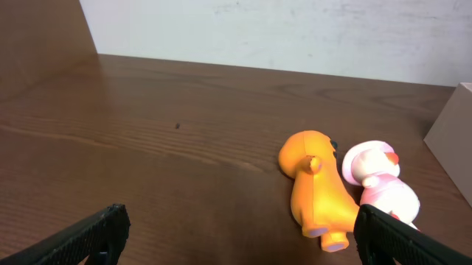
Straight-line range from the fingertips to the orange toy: 15.6 cm.
